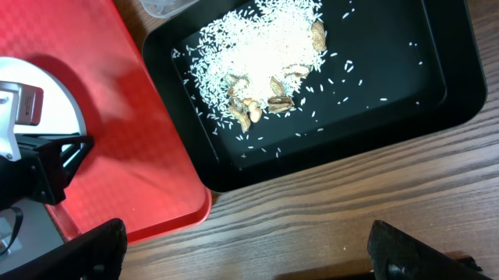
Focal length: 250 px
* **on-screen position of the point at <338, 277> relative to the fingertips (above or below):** Below
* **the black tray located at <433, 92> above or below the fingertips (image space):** Above
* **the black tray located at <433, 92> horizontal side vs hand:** Right
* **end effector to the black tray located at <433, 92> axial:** 161 millimeters
